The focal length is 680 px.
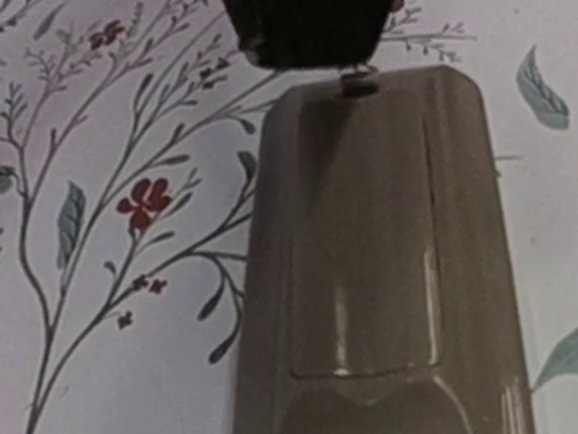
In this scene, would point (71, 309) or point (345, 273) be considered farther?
point (71, 309)

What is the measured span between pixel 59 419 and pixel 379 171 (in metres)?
0.09

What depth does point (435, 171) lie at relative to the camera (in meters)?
0.12

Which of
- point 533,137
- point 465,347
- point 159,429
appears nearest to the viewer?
point 465,347

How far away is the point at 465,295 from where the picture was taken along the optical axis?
102 mm

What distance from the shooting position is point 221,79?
0.19 meters

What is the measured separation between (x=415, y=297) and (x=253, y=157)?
7.7cm

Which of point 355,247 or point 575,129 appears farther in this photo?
point 575,129

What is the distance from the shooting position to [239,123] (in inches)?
7.01

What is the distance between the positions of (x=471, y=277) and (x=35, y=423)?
98mm

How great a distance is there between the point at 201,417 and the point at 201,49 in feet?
0.39

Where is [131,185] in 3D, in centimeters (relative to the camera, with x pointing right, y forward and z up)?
(-4.1, 17.5, 0.9)

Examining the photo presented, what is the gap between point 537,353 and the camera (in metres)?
0.12

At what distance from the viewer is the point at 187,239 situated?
0.16 metres

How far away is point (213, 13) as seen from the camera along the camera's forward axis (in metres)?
0.22

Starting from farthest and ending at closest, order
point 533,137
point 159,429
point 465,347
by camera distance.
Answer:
point 533,137
point 159,429
point 465,347

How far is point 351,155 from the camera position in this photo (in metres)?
0.12

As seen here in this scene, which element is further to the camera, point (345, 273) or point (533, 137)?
point (533, 137)

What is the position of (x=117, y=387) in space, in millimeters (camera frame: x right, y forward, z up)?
(-37, 138, -35)

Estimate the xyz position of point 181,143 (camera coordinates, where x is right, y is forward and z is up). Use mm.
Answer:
(-29, 179, 20)

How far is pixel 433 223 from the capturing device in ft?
0.36

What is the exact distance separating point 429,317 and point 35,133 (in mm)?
151

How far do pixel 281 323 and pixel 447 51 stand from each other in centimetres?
10.1
